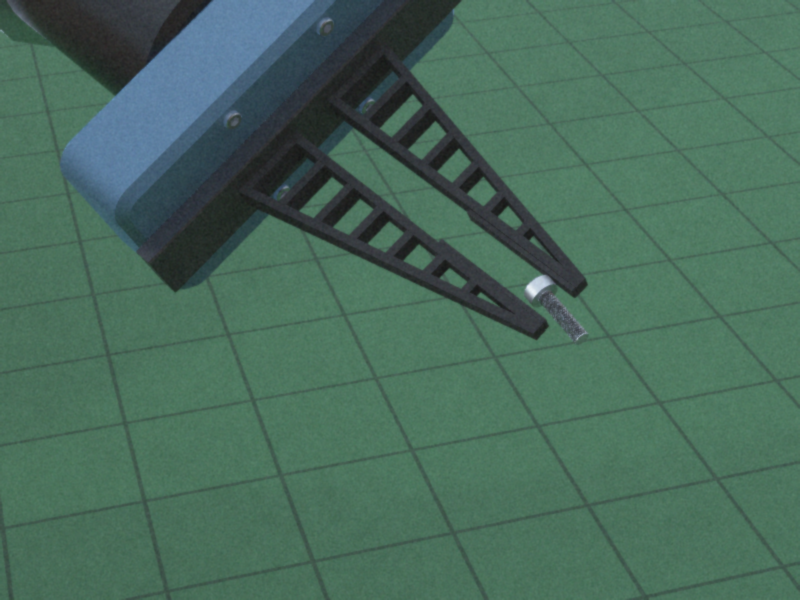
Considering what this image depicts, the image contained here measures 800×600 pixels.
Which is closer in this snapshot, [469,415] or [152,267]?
[152,267]

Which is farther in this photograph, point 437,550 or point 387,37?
point 437,550

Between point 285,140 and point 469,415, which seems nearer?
point 285,140

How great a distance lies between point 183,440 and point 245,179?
0.229 m

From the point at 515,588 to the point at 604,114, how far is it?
1.268ft

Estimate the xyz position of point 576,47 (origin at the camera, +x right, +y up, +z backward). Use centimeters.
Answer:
(10.5, 15.0, -94.8)

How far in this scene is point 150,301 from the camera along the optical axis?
27.92 inches

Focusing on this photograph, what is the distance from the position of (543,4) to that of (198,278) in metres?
0.621

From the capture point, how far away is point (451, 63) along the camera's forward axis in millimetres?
931

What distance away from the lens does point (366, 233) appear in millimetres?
400

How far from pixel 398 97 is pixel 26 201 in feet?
1.379

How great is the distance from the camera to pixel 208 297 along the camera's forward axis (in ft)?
2.333

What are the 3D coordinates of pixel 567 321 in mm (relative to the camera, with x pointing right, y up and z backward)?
(39, -5, -374)

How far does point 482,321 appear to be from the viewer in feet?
2.263

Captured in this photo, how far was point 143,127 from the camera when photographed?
402 mm

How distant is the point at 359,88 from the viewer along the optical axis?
0.421 meters

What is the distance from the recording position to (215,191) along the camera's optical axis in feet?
1.338
